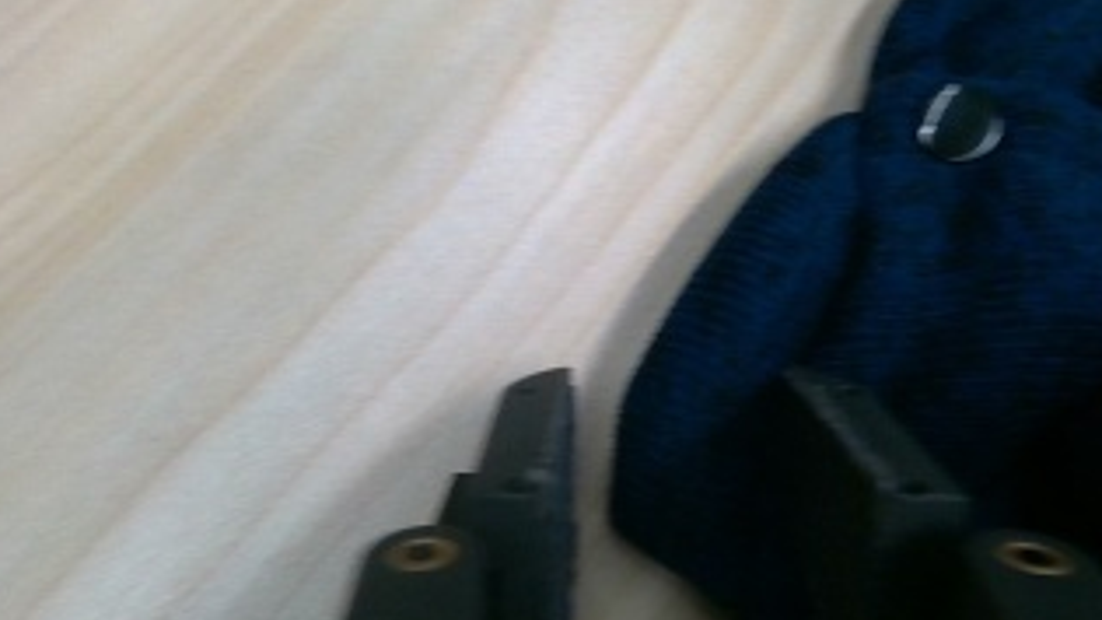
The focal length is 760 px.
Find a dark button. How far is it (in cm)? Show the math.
Location: (960, 131)
Edges: (927, 108), (996, 143)
Span in the image = √((996 − 927)² + (143 − 108)²) = 77 px
True span ≈ 1.1 cm
Distance = focal length × true span / span in the image = 760 × 1.1 / 77 = 10.9 cm
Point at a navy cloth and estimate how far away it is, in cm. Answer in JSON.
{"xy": [1079, 292], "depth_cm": 9.7}
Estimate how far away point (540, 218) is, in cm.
12.5
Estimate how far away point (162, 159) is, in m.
0.12
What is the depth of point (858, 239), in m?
0.10
